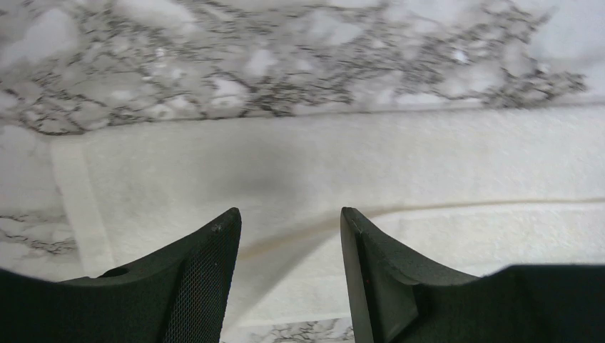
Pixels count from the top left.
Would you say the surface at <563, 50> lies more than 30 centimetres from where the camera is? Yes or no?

no

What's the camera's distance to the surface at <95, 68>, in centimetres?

about 15 centimetres

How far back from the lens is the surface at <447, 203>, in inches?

about 8 inches

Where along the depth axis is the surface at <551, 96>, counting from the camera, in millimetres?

about 190 millimetres

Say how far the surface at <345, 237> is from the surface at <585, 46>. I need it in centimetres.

about 19 centimetres

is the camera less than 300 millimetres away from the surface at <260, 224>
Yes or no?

yes

